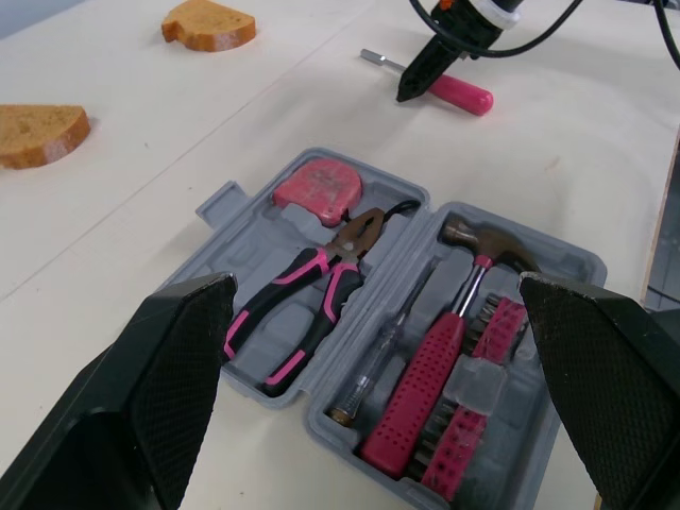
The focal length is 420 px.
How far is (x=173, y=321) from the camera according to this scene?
6.9 centimetres

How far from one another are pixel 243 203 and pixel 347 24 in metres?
0.35

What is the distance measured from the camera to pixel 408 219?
316mm

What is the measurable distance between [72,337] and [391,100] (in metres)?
0.35

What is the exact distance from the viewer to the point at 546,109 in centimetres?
42.1

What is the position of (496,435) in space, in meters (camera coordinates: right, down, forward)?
(0.085, 0.099, 0.228)

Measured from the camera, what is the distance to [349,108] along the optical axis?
1.412 ft

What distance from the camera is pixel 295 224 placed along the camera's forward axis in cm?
31.9

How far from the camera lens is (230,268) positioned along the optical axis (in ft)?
0.99

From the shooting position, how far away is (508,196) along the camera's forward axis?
34.7cm

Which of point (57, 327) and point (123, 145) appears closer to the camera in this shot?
point (57, 327)

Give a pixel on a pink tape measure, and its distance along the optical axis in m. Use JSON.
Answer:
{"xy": [317, 186], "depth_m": 0.336}

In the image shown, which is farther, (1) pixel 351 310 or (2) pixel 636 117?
(2) pixel 636 117

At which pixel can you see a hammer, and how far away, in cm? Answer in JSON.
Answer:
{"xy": [453, 329], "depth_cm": 25.9}

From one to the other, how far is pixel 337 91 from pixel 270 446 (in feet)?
1.17

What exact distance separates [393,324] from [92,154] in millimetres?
333

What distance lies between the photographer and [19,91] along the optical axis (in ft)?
1.55

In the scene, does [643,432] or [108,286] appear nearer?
[643,432]

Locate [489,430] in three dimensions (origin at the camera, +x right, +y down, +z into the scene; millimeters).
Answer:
(82, 97, 230)
